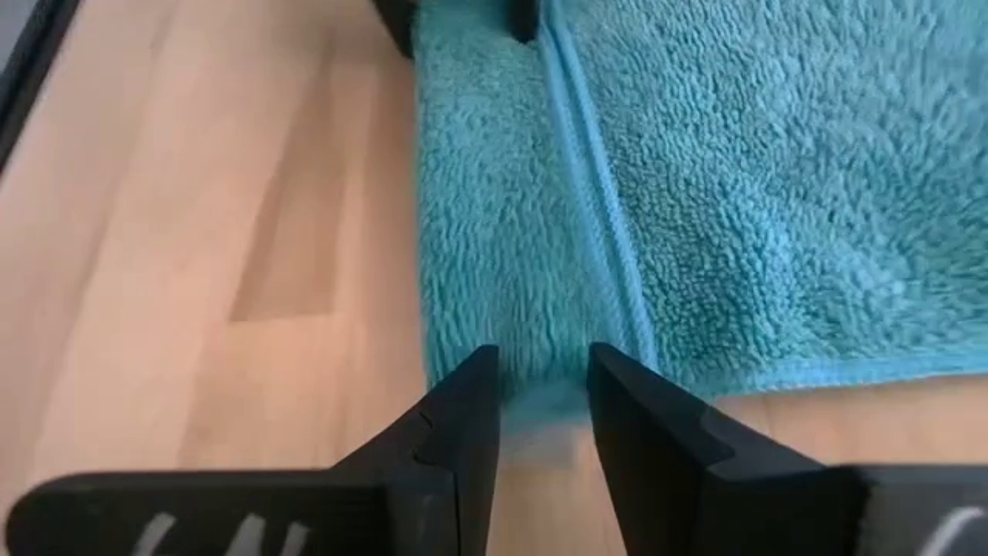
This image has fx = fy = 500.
**Question:** Tell me the gap between the fingertips and the teal towel at (704, 162).
Options: 1 cm | 7 cm | 2 cm | 4 cm
**Answer:** 7 cm

